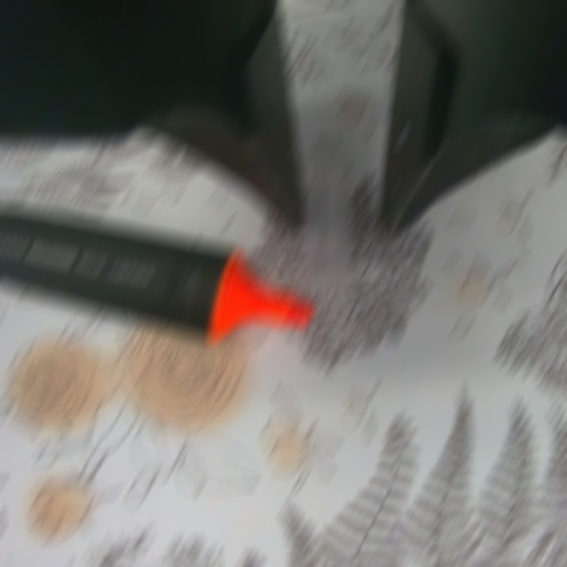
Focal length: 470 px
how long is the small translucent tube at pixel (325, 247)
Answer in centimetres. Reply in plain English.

About 4.0cm.

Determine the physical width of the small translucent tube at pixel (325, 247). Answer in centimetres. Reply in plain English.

1.4cm, roughly.

